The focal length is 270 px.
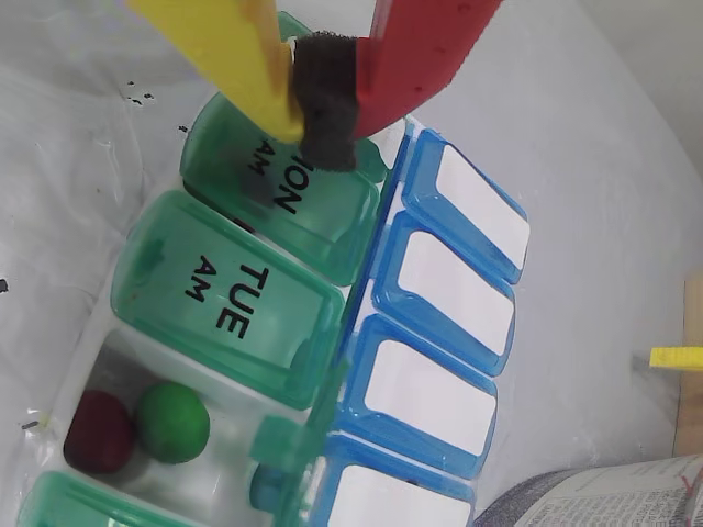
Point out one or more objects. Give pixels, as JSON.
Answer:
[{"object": "closed TUE lid", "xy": [220, 301]}, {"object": "dark red ball", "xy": [99, 430]}, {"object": "box", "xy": [439, 286]}, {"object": "green ball", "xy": [173, 422]}]

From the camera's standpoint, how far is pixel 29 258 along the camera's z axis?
0.114 m

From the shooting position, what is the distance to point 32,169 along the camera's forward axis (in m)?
0.115
